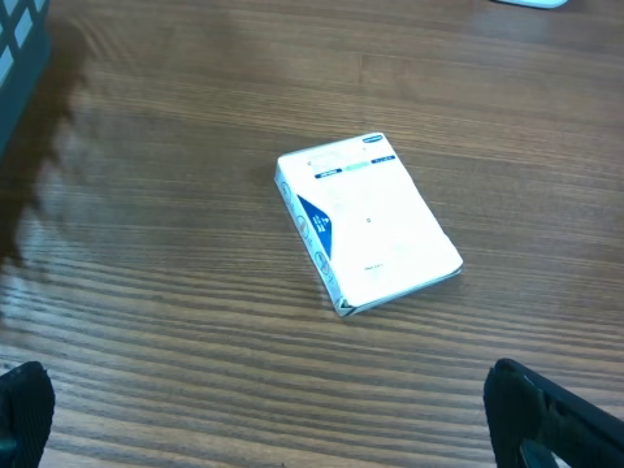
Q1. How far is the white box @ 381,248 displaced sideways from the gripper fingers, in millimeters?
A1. Best guess: 65 mm right.

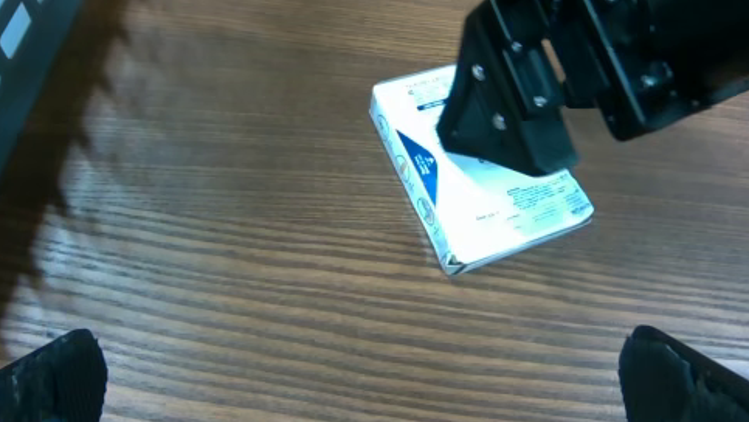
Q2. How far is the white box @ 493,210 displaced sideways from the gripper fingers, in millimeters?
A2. Best guess: 62 mm right.

